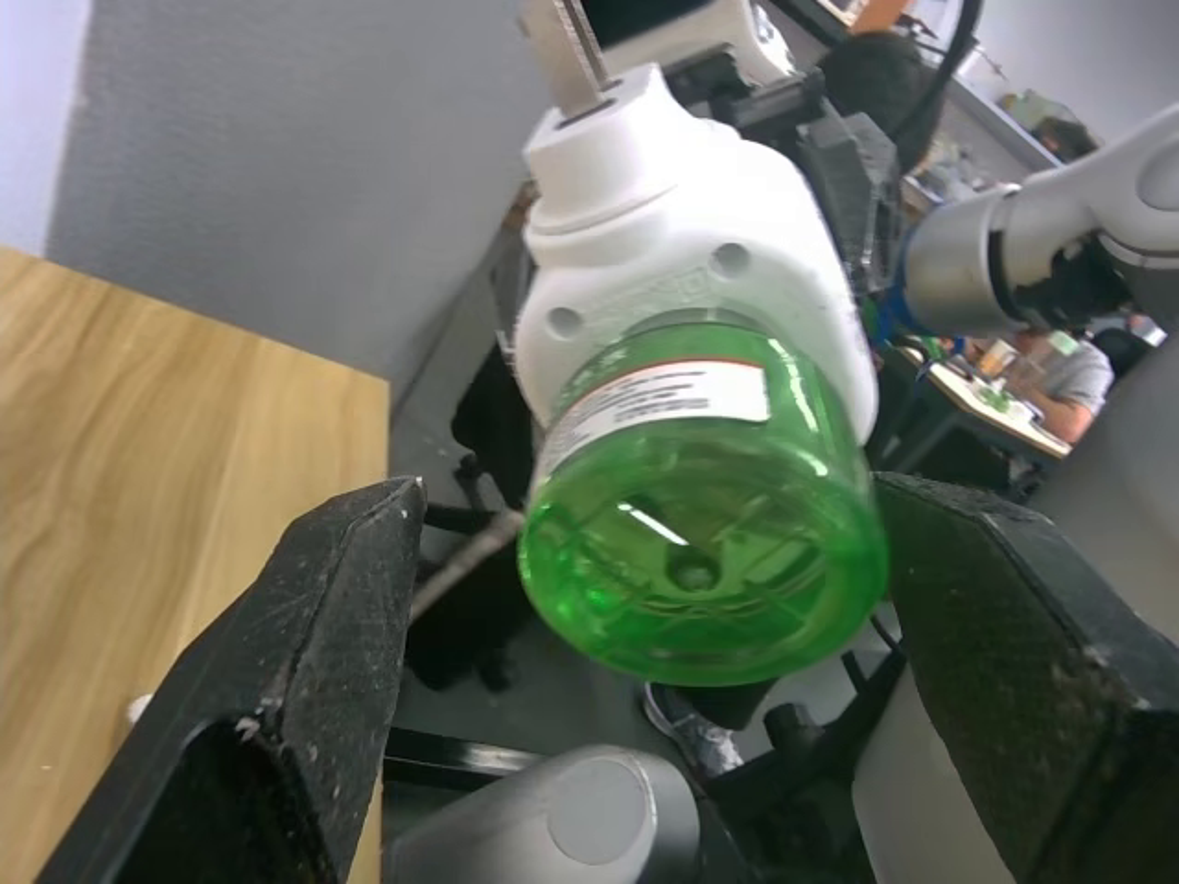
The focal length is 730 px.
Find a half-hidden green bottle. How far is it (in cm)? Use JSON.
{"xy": [702, 542], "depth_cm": 9.4}
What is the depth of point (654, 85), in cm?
11.0
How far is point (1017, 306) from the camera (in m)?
0.309
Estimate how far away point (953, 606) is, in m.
0.079
